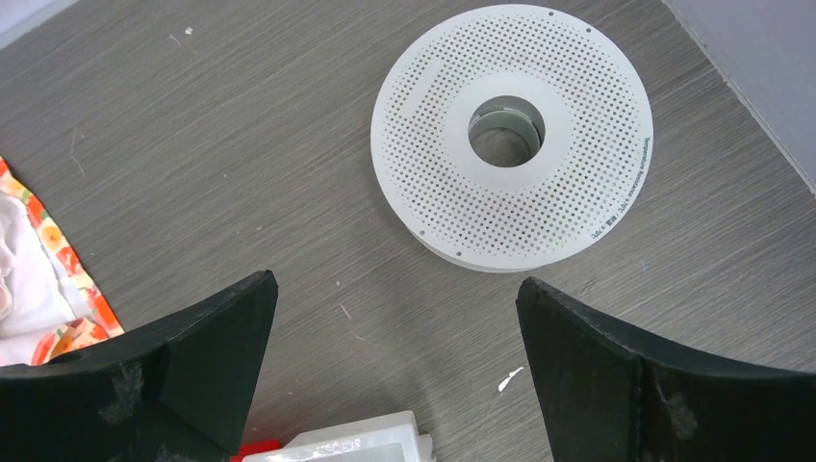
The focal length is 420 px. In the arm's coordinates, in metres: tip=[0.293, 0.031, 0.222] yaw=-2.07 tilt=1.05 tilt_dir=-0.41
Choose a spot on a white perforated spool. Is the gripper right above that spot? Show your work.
White perforated spool: at (502, 220)
Going straight down, the gripper lands at: (437, 299)
Offset right in the picture ~ 0.051 m
Offset up in the picture ~ 0.052 m
Picture right, in the arm's axes = (cos(yaw), sin(yaw)) = (cos(-2.07), sin(-2.07)) = (-0.479, -0.878)
Picture up, in the arm's axes = (-sin(yaw), cos(yaw)) = (0.878, -0.479)
Move = offset right * picture right + offset up * picture up = 0.051 * (-0.479, -0.878) + 0.052 * (0.878, -0.479) = (0.021, -0.070) m
Target = tip + move = (0.293, 0.031) + (0.021, -0.070) = (0.314, -0.039) m
Distance to move = sqrt(0.021**2 + (-0.070)**2) = 0.073 m
Lined up (within 0.02 m)? 0.073 >= 0.02, so no
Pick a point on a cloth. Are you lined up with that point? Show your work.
Cloth: at (58, 318)
Going straight down, the gripper lands at: (437, 299)
Offset right in the picture ~ -0.361 m
Offset up in the picture ~ -0.015 m
Picture right, in the arm's axes = (cos(yaw), sin(yaw)) = (cos(-2.07), sin(-2.07)) = (-0.479, -0.878)
Picture up, in the arm's axes = (-sin(yaw), cos(yaw)) = (0.878, -0.479)
Move = offset right * picture right + offset up * picture up = -0.361 * (-0.479, -0.878) + (-0.015) * (0.878, -0.479) = (0.160, 0.324) m
Target = tip + move = (0.293, 0.031) + (0.160, 0.324) = (0.453, 0.355) m
Distance to move = sqrt(0.160**2 + 0.324**2) = 0.361 m
Lined up (within 0.02 m)? 0.361 >= 0.02, so no
